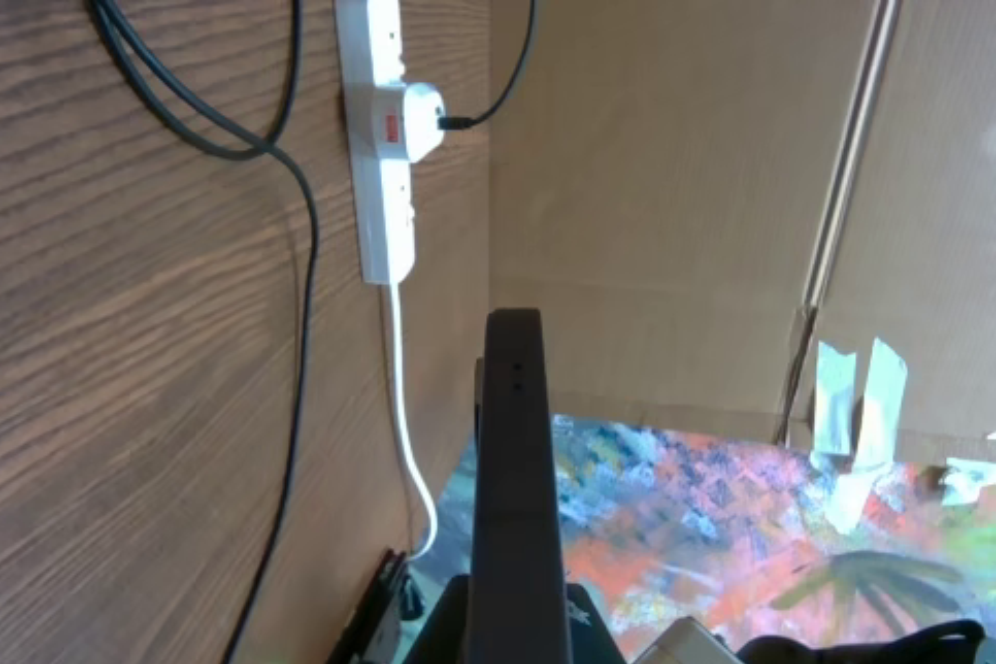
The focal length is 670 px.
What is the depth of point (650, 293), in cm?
90.0
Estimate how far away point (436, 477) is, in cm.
78.9
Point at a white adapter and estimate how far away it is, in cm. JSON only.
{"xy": [394, 110], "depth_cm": 44.9}
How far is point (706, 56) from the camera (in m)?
0.76
